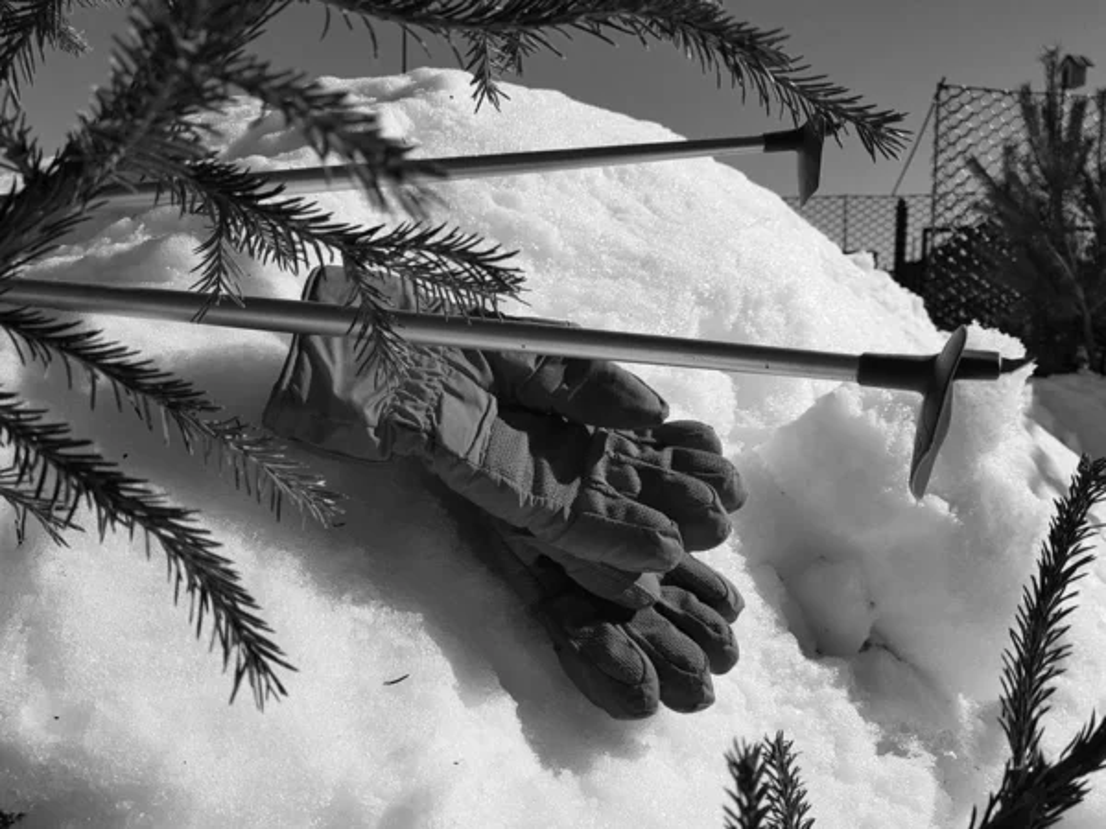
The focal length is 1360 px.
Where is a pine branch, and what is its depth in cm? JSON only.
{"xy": [351, 242], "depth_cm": 53.7}
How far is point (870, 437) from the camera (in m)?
0.925
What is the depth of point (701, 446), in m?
0.846
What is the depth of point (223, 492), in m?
0.733
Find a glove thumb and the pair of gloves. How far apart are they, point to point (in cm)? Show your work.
Glove thumb: pixel (577, 389), depth ≈ 79.2 cm
Pair of gloves: pixel (552, 494), depth ≈ 76.4 cm
Offset across the image ≈ 6.1 cm
Depth offset = 79.2 − 76.4 = 2.8 cm
Straight-line distance = √(offset across the image² + depth offset²) = √(6.1² + 2.8²) = 6.7 cm
